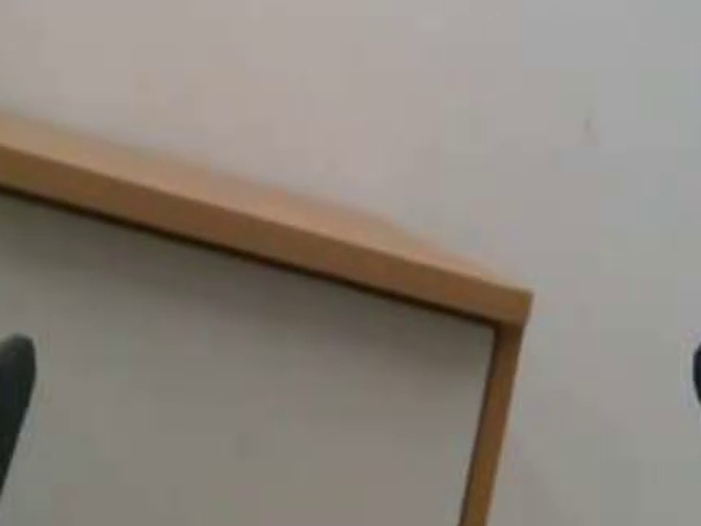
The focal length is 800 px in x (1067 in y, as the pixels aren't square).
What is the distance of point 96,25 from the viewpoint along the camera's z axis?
0.67 meters

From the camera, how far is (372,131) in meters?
0.72

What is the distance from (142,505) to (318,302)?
0.362 feet

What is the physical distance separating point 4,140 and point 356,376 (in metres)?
0.17

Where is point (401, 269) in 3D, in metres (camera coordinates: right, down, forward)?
(0.022, 0.003, 0.355)

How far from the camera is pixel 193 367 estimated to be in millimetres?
364

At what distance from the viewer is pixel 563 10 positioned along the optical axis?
0.74 m

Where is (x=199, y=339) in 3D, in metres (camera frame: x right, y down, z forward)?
(-0.069, 0.027, 0.362)

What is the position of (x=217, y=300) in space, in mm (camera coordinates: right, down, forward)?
(-60, 13, 361)

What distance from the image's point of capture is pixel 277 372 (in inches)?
14.61

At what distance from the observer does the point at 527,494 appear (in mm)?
777

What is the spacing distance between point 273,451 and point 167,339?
6.4 centimetres

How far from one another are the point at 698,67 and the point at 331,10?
0.34 metres

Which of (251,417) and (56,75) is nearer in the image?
(251,417)

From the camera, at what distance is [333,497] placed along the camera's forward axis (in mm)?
384

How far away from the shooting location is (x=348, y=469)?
38.3 centimetres

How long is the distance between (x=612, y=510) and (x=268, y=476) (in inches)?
20.48

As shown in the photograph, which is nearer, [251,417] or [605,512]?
[251,417]

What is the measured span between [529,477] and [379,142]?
11.08 inches

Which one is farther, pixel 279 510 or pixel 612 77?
pixel 612 77

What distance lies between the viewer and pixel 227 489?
0.38 metres
